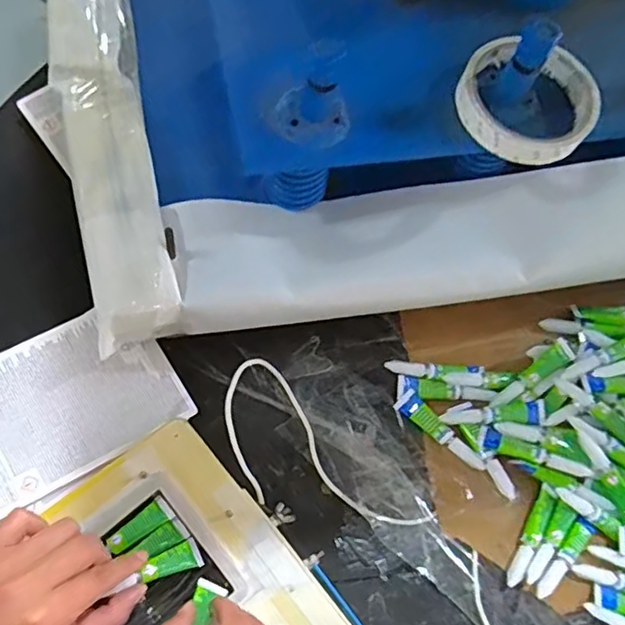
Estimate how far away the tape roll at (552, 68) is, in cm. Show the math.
Edge pixels: (454, 101), (601, 101)
True size ≈ 9.7 cm
Size in the image = 601 - 454 = 147 px
Focal length ≈ 600 px
Distance from the camera = focal length * true size / size in the image = 600 * 9.7 / 147 = 39.6 cm
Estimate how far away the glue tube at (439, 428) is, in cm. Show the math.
Edge pixels: (398, 396), (484, 470)
True size ≈ 9.1 cm
Size in the image = sqrt((484 - 398)^2 + (470 - 396)^2) = 113 px
Distance from the camera = focal length * true size / size in the image = 600 * 9.1 / 113 = 48.3 cm
